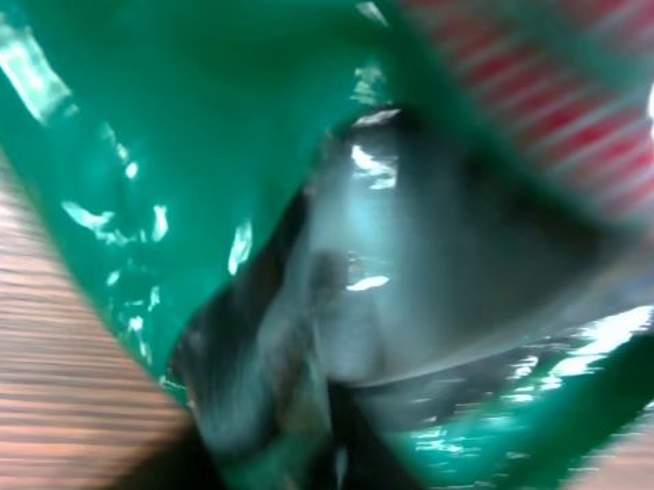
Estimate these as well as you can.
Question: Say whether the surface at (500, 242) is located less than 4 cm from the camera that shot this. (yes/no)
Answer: No.

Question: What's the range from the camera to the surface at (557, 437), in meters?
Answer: The camera is 0.123 m from the surface at (557, 437).

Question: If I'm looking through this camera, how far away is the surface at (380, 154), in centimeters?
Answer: It's 6.7 cm away.

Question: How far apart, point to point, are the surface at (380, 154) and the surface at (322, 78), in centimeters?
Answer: 1.5 cm

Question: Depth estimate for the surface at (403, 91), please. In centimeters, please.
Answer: I'd estimate 6.2 cm.

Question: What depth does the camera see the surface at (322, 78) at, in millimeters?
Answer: 58 mm, roughly.

